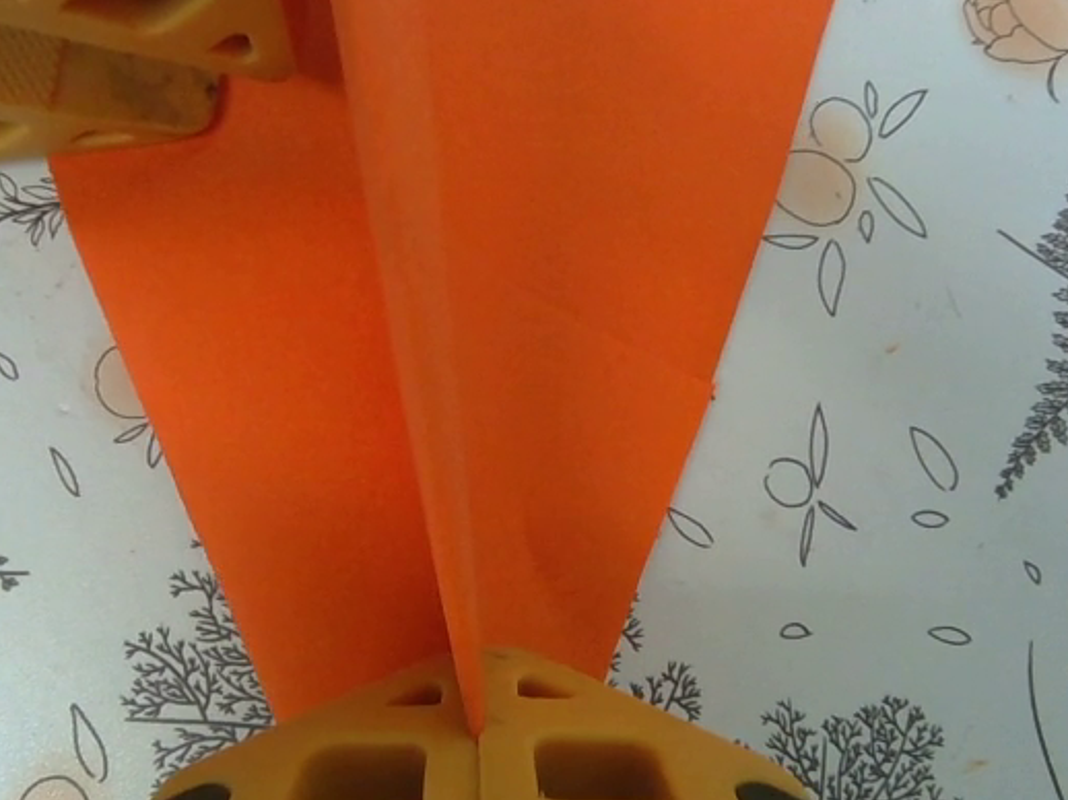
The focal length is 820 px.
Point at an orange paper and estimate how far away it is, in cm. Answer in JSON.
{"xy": [419, 316], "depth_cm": 10.2}
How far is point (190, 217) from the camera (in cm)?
10.3
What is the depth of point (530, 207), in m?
0.106
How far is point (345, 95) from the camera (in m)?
0.101
